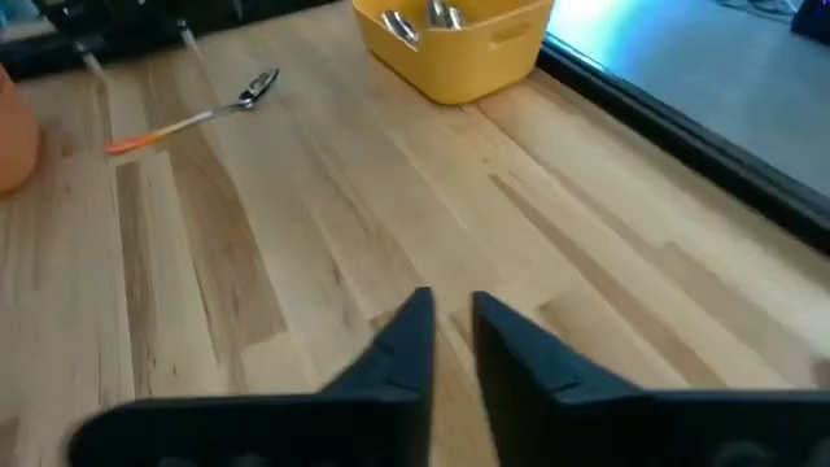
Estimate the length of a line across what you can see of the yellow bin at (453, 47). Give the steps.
Actual span ≈ 17.6 cm
Edge pixels: (371, 52), (538, 52)
Span in the image = 538 - 371 = 167 px
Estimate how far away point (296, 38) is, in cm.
50.6
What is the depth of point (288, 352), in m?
0.246
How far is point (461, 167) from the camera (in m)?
0.343
